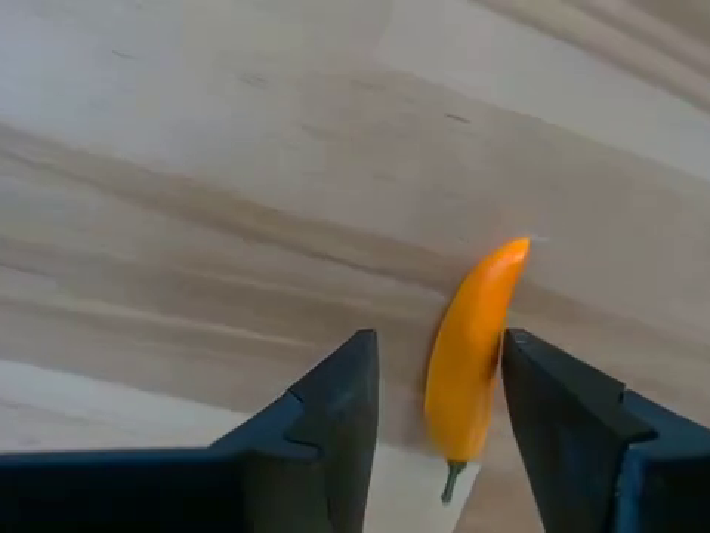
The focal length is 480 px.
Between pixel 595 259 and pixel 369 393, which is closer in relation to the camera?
pixel 369 393

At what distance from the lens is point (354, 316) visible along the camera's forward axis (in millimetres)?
114

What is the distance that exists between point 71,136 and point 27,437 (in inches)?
2.98

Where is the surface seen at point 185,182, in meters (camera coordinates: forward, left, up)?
(0.107, 0.036, 0.018)

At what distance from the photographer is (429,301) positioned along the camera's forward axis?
0.112 meters

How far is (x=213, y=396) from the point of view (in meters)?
0.122

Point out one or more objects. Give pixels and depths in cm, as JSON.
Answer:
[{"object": "orange pepper", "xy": [471, 351], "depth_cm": 10.7}]

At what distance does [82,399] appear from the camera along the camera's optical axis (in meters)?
0.123

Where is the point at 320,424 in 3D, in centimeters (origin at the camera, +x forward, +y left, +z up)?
(6.4, 0.4, -2.1)

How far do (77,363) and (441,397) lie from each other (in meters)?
0.087

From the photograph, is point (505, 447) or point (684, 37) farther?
point (505, 447)

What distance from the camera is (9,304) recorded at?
0.117 metres

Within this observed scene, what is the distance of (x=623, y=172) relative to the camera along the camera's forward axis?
102 mm

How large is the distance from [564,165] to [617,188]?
0.046 feet

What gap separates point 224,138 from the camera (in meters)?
0.104

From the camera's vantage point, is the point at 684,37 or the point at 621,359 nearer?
the point at 684,37

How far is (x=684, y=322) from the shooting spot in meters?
0.111

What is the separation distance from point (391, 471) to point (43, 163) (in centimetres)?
10.8
